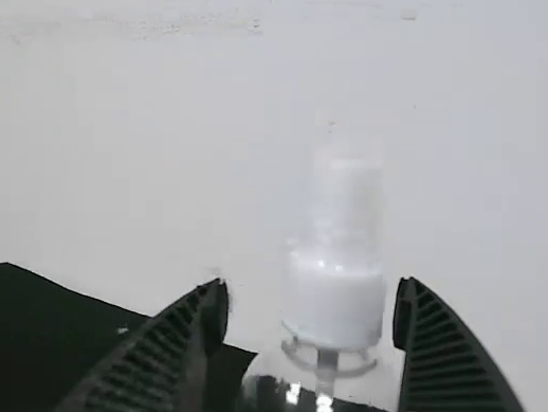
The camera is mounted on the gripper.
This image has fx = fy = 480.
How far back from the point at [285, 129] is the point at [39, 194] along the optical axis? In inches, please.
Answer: 3.8
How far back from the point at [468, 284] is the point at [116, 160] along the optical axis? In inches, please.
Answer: 3.9
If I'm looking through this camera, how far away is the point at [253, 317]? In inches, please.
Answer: 12.5
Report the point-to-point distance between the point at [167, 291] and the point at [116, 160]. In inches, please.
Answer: 4.2
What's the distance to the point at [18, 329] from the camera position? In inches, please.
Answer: 12.0
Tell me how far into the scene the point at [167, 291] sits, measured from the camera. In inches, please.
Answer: 13.7
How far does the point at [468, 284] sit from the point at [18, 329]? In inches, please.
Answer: 10.7
